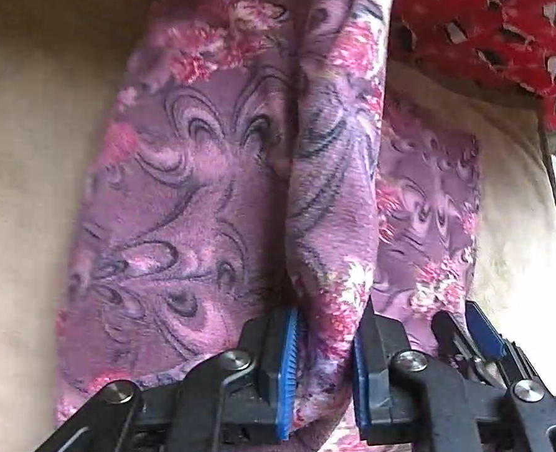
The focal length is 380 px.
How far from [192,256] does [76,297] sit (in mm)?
56

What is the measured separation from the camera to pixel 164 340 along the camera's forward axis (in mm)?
135

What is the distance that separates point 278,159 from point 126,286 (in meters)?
0.08

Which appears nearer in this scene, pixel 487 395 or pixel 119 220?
pixel 487 395

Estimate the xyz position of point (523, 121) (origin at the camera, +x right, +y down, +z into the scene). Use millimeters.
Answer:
(295, -122, 383)

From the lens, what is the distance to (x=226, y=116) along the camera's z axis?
0.15 metres

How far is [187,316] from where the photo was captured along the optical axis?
0.445ft

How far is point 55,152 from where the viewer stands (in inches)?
7.82

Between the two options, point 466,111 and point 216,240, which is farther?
point 466,111

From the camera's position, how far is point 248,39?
0.15m

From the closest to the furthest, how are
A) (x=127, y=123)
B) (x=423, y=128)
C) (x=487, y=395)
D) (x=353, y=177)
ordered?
(x=487, y=395) → (x=353, y=177) → (x=127, y=123) → (x=423, y=128)

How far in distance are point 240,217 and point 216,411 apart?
0.08m

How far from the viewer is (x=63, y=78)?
20.5 cm

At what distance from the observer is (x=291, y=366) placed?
8.7 centimetres

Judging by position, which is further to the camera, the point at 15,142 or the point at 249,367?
the point at 15,142

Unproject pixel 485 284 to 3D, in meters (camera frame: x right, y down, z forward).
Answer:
(0.199, 0.061, 0.331)

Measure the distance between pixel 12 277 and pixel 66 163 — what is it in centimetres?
7.4

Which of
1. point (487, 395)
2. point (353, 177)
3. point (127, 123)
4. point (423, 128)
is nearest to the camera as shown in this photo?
point (487, 395)

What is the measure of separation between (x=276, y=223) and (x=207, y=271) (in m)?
0.03

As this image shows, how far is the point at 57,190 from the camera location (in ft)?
0.65

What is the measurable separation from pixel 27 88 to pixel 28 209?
76 mm

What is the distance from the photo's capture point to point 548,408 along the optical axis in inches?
2.29

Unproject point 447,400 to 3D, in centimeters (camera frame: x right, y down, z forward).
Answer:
(3.3, 3.6, 6.7)
